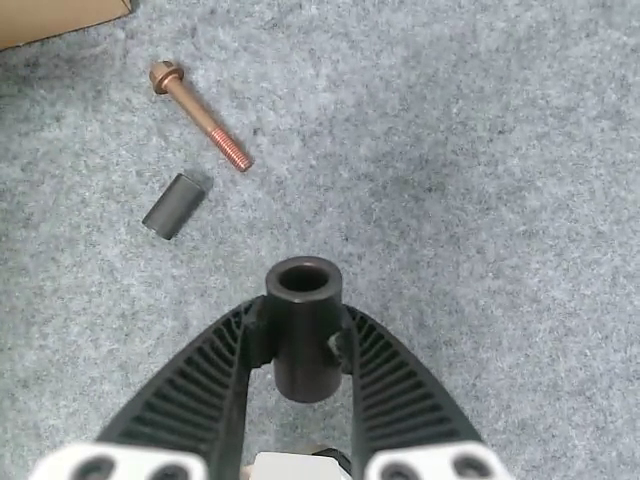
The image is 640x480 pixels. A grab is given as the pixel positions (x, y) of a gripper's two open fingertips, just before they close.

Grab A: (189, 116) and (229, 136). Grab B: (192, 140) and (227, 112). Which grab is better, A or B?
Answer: B

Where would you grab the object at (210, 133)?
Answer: [[184, 141], [225, 102]]

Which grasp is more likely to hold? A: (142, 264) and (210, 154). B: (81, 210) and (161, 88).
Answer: A

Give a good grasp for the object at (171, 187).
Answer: [[148, 189], [206, 228]]

